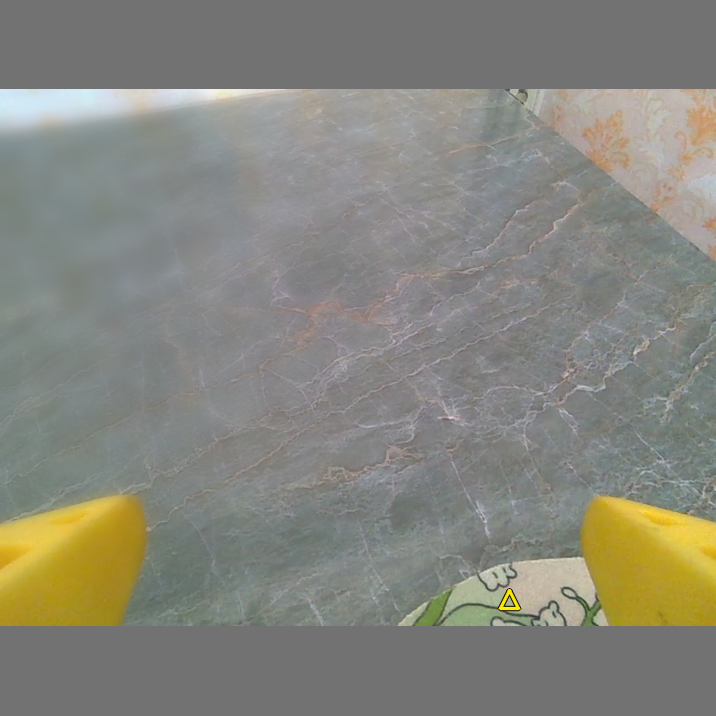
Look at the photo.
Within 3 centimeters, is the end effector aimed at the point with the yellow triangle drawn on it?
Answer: No
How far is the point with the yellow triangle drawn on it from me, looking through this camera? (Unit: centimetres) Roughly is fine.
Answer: 13
